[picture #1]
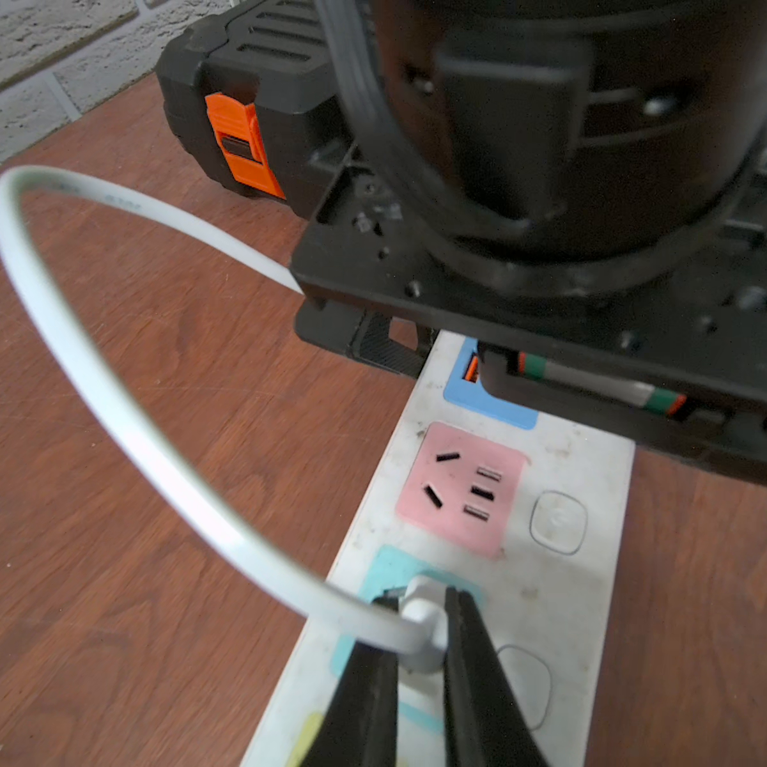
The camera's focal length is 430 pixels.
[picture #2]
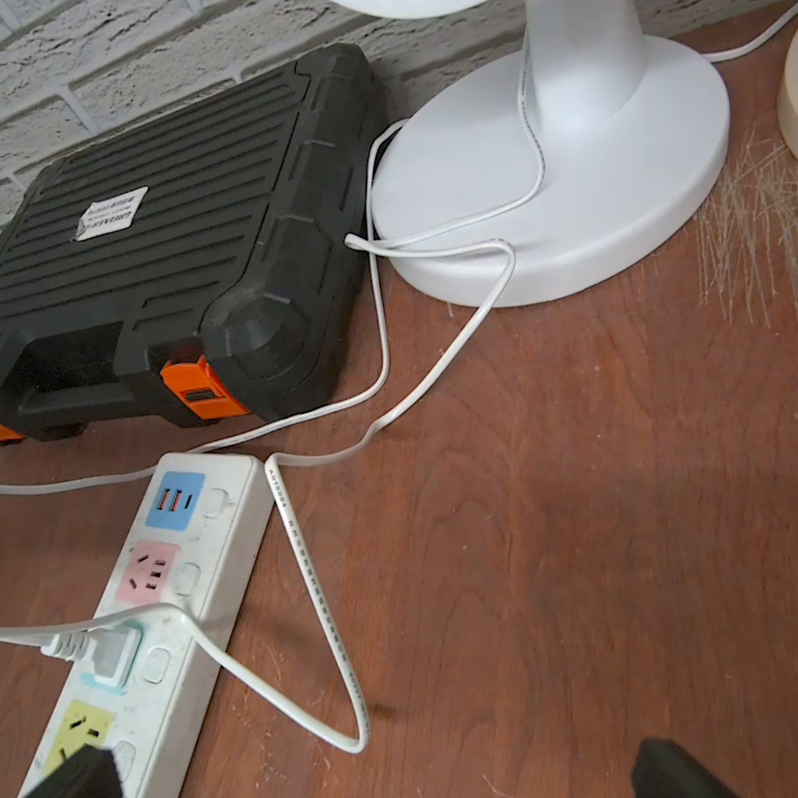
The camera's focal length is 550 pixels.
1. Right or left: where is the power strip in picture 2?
Left
